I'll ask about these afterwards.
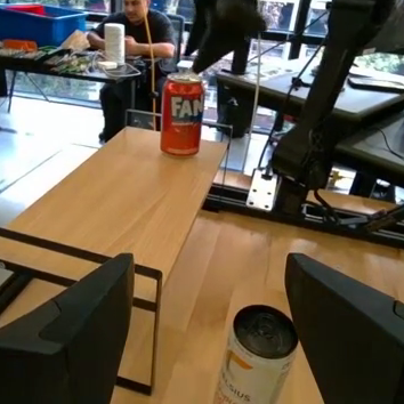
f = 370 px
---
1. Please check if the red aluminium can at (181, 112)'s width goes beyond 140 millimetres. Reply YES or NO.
NO
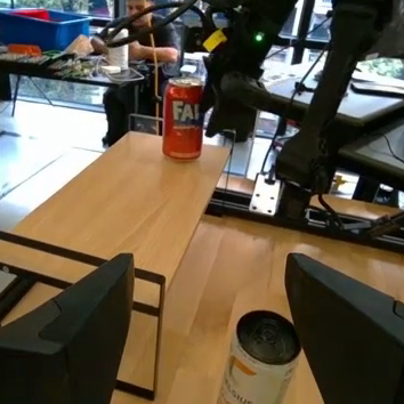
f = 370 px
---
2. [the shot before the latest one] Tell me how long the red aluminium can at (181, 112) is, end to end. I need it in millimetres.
128
